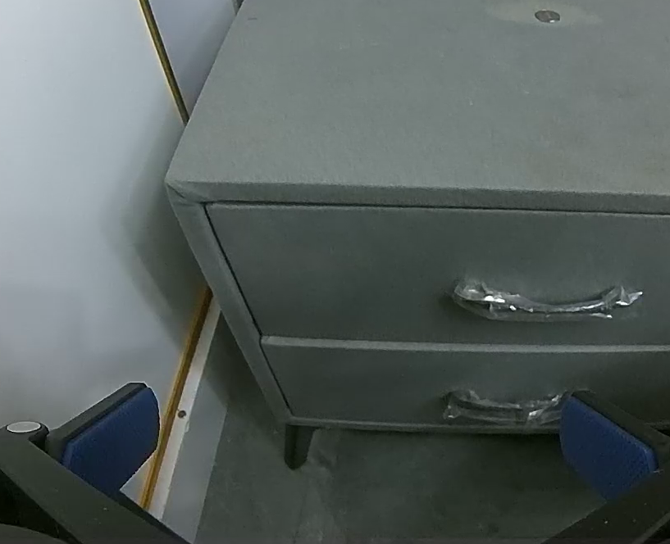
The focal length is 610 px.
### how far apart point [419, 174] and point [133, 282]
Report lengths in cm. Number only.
30.0

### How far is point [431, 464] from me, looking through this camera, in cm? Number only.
81.1

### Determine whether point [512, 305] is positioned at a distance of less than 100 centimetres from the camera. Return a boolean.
True

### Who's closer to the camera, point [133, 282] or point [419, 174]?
point [419, 174]

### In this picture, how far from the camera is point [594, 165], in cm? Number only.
40.6

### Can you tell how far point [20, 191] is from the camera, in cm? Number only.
39.4

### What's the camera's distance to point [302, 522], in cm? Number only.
78.7

